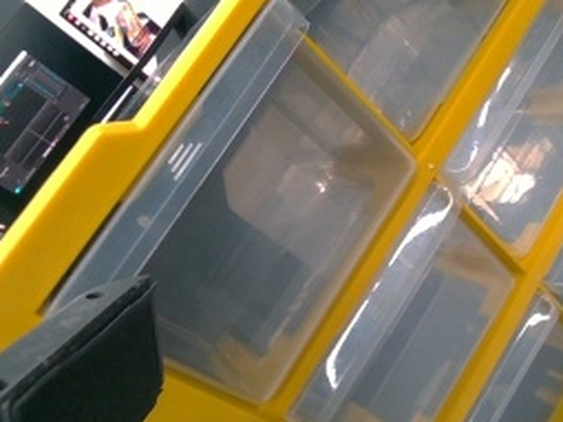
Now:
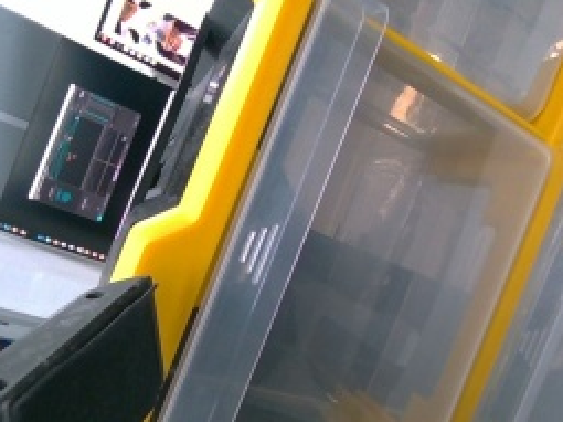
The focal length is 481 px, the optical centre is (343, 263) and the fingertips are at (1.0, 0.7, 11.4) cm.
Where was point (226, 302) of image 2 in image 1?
[151, 189]
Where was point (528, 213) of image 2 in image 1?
[393, 206]
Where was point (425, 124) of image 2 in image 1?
[339, 137]
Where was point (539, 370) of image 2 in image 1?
[375, 350]
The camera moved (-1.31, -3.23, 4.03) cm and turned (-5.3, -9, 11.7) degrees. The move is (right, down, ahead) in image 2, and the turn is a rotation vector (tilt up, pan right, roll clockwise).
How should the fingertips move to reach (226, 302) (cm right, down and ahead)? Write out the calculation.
Match in image 1: (151, 189)
Lens distortion: small
With the camera's turn undone = (151, 189) rotated by (5.3, 9, -11.7) degrees = (217, 180)
Shift in y = 180 - 302 = -122 px
Pixels from centre = 180 - 263 = -83 px
Depth = (focal length * move down - pixels from centre * move ahead) / shift = (481 * (-3.23) - (-83) * 4.03) / (-122) = (-1553.63 - (-334.49)) / (-122) = -1219.14 / (-122) = 10.0 cm
Right of the camera = (x - centre x) * depth / focal length = (226 - 343) * 10.0 / 481 = -2.4 cm
Down from the camera = (y - centre y) * depth / focal length = (302 - 263) * 10.0 / 481 = 0.8 cm
From the fingertips = (right, down, depth) - fingertips = (-2.4, 0.8, 10.0) - (1.0, 0.7, 11.4) = (-3.4, 0.1, -1.4) cm
Is that point where the fingertips would close? maybe
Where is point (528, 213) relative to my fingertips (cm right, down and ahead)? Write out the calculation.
Match in image 1: (393, 206)
Lens distortion: small
With the camera's turn undone = (393, 206) rotated by (5.3, 9, -11.7) degrees = (454, 141)
Shift in x = 454 - 528 = -74 px
Pixels from centre = 454 - 343 = 111 px
Depth = (focal length * move right - pixels from centre * move ahead) / shift = (481 * (-1.31) - 111 * 4.03) / (-74) = (-630.11 - 447.33) / (-74) = -1077.44 / (-74) = 14.6 cm
Right of the camera = (x - centre x) * depth / focal length = (528 - 343) * 14.6 / 481 = 5.6 cm
Down from the camera = (y - centre y) * depth / focal length = (213 - 263) * 14.6 / 481 = -1.5 cm
From the fingertips = (right, down, depth) - fingertips = (5.6, -1.5, 14.6) - (1.0, 0.7, 11.4) = (4.6, -2.2, 3.2) cm
Is that point where the fingertips would close? no
